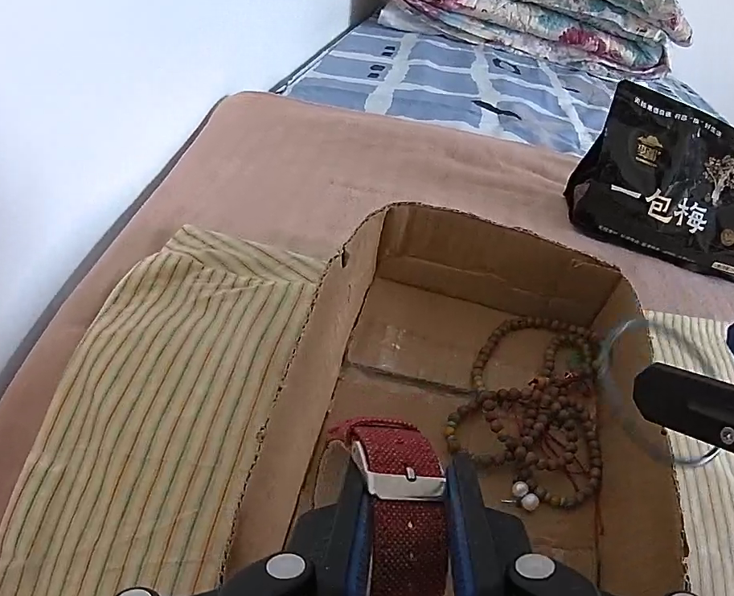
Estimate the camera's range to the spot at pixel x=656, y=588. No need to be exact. 16 centimetres.
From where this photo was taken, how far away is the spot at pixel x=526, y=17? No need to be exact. 95 centimetres.
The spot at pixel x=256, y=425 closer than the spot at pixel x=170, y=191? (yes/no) Yes.
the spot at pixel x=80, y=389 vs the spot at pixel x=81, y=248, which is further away The spot at pixel x=81, y=248.
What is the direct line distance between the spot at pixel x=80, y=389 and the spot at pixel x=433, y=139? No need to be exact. 43 centimetres.
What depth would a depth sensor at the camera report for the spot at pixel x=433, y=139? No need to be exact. 53 centimetres.
